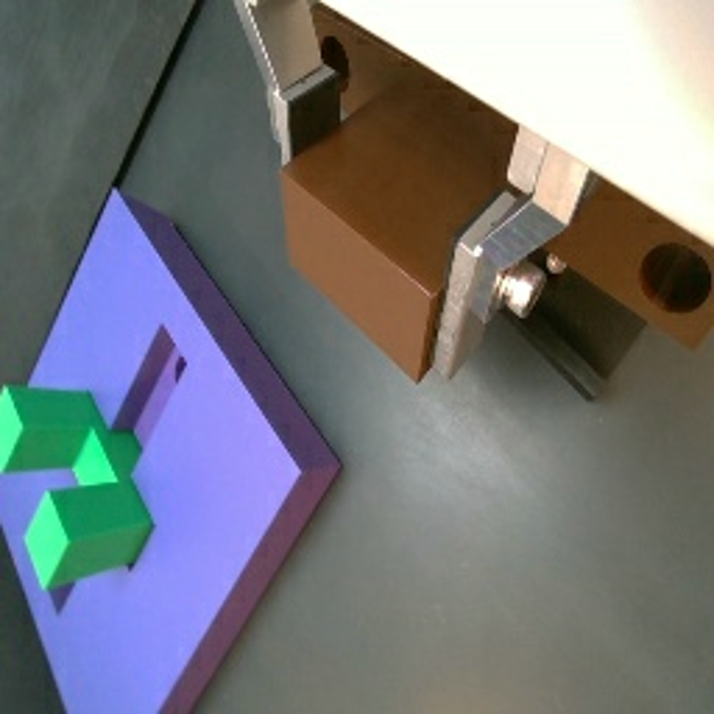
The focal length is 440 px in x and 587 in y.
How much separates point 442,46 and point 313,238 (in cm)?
8.0

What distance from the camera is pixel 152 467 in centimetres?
29.1

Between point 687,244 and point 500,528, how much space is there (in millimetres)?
145

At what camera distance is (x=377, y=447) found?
0.279 m

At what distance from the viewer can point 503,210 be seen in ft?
0.371

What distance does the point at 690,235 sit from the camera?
5.49 inches

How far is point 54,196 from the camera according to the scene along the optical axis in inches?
15.68

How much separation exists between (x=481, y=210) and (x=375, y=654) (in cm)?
22.7

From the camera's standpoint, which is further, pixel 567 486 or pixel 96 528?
pixel 96 528

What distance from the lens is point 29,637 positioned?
39.2 cm

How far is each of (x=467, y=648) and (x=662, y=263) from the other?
0.179 metres

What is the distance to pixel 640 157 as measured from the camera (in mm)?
62

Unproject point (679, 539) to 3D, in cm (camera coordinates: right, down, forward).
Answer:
(15.9, 6.5, 20.8)

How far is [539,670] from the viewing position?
229 mm

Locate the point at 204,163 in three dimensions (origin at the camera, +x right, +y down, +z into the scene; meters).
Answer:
(-0.121, -0.125, 0.366)

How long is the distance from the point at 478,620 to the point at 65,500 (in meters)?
0.244

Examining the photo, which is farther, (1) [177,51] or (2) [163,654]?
(1) [177,51]

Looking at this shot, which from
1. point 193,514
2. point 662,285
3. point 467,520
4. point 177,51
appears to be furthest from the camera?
point 177,51

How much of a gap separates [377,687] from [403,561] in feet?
0.198

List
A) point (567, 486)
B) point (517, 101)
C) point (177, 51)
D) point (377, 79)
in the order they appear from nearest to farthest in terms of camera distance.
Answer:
point (517, 101), point (377, 79), point (567, 486), point (177, 51)

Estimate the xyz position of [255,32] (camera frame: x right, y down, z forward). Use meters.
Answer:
(-0.029, -0.076, 0.134)

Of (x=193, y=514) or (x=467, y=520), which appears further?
(x=193, y=514)

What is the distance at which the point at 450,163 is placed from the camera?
151 mm
